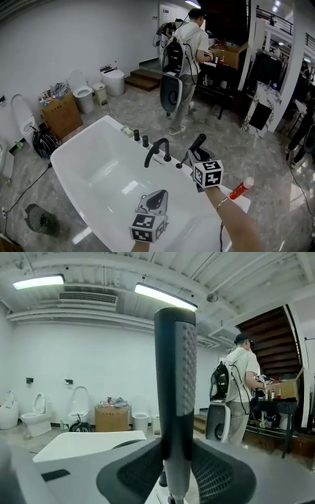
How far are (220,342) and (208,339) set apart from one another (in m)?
0.767

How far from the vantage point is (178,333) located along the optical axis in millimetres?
79

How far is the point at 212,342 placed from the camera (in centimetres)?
378.4

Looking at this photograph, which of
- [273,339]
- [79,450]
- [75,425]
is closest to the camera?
[79,450]

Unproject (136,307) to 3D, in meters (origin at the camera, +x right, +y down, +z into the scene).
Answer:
(-0.642, -2.048, 2.959)

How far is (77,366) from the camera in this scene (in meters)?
2.831

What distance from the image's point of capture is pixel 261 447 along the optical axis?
1.432 m

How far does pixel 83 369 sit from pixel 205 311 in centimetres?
386.6

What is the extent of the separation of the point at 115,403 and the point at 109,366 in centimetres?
124.0

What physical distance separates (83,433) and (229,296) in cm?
379.0

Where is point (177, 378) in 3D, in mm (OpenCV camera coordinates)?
(15, 1, 85)

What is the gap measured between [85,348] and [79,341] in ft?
0.989

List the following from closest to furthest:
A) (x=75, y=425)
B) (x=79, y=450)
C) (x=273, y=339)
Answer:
1. (x=79, y=450)
2. (x=75, y=425)
3. (x=273, y=339)

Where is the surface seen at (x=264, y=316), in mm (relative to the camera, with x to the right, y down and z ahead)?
(2867, -1762, 1983)

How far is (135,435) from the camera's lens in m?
1.076

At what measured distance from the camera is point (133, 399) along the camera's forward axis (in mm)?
3230

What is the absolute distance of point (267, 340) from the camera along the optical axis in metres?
2.492

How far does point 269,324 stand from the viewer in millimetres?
2052

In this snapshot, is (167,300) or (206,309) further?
(206,309)

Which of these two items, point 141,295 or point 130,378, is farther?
point 130,378

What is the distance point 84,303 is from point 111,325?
993 millimetres

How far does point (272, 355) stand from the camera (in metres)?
2.743

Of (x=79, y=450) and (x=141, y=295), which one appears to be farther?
(x=141, y=295)
